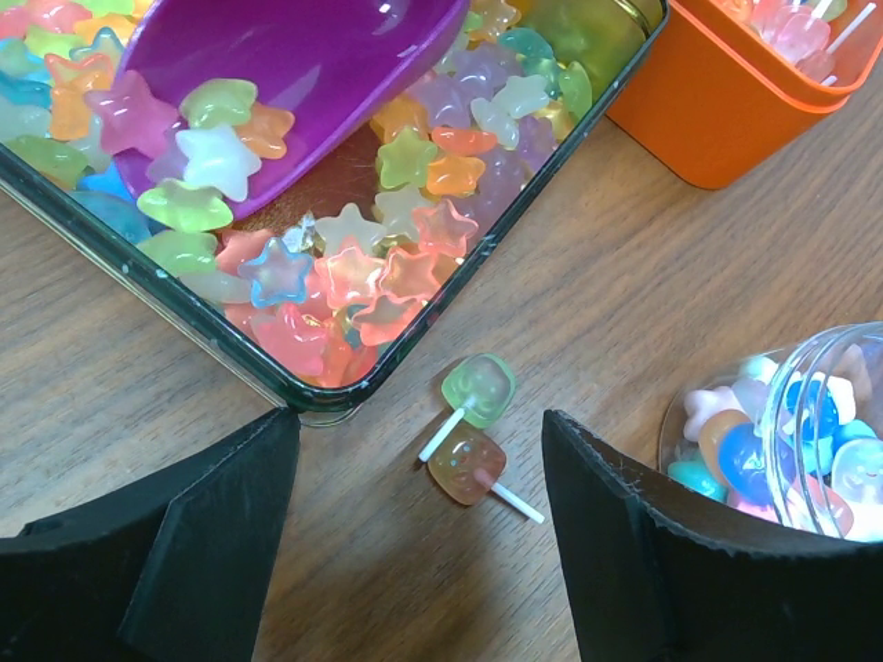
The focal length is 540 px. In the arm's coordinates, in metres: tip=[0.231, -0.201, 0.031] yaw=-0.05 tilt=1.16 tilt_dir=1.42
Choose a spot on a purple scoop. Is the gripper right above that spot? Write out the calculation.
Purple scoop: at (326, 61)
Spot straight below the gripper: (408, 433)
Offset right in the image ≈ -0.032 m
Offset up in the image ≈ 0.106 m
Image right, in the arm's axes = (cos(yaw), sin(yaw)) = (cos(-0.05), sin(-0.05)) = (0.999, -0.050)
Image up, in the arm's axes = (-sin(yaw), cos(yaw)) = (0.050, 0.999)
Move = offset right · image right + offset up · image up = -0.032 · (0.999, -0.050) + 0.106 · (0.050, 0.999) = (-0.027, 0.107) m
New position = tip + move = (0.231, -0.201) + (-0.027, 0.107) = (0.204, -0.094) m
Length of the move = √((-0.027)² + 0.107²) = 0.110 m
Lined up (within 0.02 m)? 0.110 ≥ 0.02, so no
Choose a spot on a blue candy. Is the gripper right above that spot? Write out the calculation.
Blue candy: at (691, 472)
Spot straight below the gripper: (408, 433)
Offset right in the image ≈ 0.091 m
Offset up in the image ≈ -0.011 m
Image right, in the arm's axes = (cos(yaw), sin(yaw)) = (cos(-0.05), sin(-0.05)) = (0.999, -0.050)
Image up, in the arm's axes = (-sin(yaw), cos(yaw)) = (0.050, 0.999)
Move = offset right · image right + offset up · image up = 0.091 · (0.999, -0.050) + (-0.011) · (0.050, 0.999) = (0.090, -0.016) m
New position = tip + move = (0.231, -0.201) + (0.090, -0.016) = (0.321, -0.217) m
Length of the move = √(0.090² + (-0.016)²) = 0.091 m
Lined up (within 0.02 m)? 0.091 ≥ 0.02, so no
